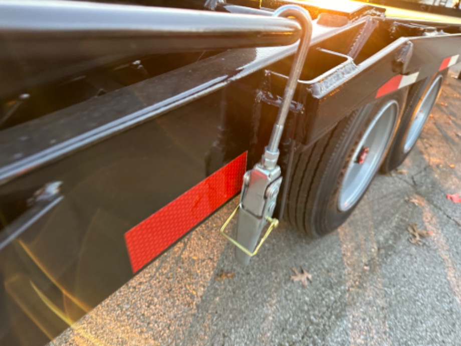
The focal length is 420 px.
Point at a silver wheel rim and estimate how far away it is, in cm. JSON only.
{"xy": [372, 158], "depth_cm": 159.3}
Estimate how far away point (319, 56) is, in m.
0.963
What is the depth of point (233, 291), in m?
1.290
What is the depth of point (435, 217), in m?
1.678
